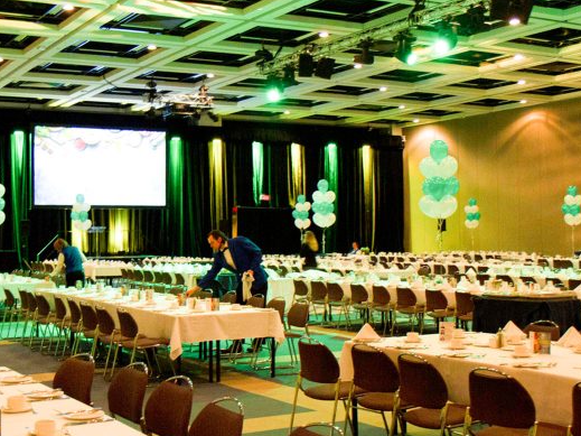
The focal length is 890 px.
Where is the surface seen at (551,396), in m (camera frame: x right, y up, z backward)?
(1.45, -0.99, -4.90)

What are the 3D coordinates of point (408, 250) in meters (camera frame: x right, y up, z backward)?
(3.79, -1.06, -28.62)

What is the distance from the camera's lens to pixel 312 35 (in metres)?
16.2

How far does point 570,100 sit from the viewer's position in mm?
23203

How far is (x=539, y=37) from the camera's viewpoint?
16.6 metres

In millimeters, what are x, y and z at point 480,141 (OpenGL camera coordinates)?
(5517, 2193, -25938)

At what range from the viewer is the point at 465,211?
86.4 ft

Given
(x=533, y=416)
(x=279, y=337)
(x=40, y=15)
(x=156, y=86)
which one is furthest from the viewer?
(x=156, y=86)

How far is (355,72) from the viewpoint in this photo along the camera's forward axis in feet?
61.8

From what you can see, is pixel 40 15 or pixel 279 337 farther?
pixel 40 15

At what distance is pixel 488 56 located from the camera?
59.3ft

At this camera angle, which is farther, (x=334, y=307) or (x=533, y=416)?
(x=334, y=307)

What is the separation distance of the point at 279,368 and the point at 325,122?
696 inches

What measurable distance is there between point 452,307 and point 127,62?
29.8 feet

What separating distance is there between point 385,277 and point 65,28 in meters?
6.95

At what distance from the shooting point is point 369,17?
14.9m

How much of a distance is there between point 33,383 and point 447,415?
237cm

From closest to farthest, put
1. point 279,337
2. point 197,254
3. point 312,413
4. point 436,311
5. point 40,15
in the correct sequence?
1. point 312,413
2. point 279,337
3. point 436,311
4. point 40,15
5. point 197,254

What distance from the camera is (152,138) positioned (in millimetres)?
24534

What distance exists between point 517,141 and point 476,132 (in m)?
1.68

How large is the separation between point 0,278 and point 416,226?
16.2 metres

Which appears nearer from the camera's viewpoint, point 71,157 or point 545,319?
point 545,319

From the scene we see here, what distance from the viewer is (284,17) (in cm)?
1431
